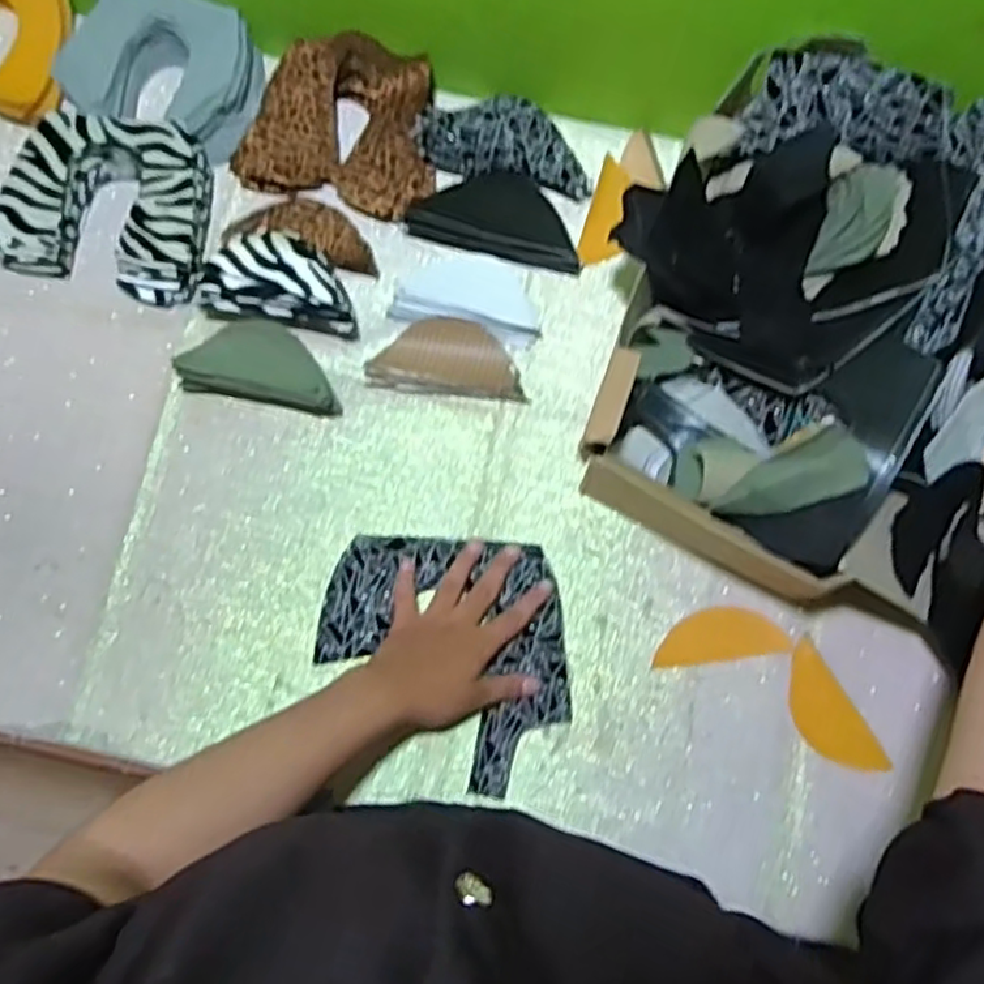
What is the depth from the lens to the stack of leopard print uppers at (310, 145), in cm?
72.2
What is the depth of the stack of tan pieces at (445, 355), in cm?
69.6
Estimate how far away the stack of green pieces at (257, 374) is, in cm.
66.6
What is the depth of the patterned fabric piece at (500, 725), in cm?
63.7
